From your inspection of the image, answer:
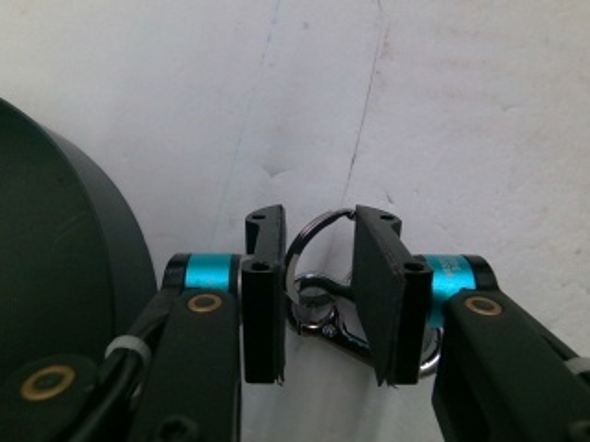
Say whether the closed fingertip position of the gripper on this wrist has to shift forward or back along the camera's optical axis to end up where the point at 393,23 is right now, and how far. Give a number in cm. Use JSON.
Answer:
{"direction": "forward", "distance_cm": 1.9}

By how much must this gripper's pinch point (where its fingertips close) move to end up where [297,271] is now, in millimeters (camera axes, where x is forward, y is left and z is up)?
(1, 5, -8)

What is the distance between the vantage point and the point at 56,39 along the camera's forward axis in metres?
0.133

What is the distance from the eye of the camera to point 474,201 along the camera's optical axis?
0.123 meters

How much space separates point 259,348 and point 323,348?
0.046m

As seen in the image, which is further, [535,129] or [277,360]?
[535,129]

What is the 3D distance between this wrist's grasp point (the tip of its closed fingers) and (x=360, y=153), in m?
0.033

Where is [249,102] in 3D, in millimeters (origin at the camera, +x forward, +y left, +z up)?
(128, 15, 38)

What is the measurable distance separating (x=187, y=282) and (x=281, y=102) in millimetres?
74

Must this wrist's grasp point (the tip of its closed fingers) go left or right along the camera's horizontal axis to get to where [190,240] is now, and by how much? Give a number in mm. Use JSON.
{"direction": "left", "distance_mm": 38}

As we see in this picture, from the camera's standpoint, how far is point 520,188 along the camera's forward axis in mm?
123

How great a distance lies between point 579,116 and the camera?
0.415 ft

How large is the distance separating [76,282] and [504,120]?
14.1cm

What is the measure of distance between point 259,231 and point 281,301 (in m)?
0.019

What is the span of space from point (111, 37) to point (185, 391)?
0.419ft

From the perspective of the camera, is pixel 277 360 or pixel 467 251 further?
pixel 467 251

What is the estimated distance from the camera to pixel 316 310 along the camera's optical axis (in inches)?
4.38

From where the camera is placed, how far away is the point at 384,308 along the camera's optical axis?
77 mm

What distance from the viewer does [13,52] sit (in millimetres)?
132

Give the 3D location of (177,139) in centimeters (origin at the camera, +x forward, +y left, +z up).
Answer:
(12.7, 3.8, 2.6)

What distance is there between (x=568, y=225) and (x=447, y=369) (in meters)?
0.079

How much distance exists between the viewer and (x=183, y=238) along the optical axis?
12.2 cm

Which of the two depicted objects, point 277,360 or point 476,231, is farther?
point 476,231

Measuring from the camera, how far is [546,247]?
0.120m

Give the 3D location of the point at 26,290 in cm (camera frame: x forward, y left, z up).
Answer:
(11.9, 8.3, -2.1)
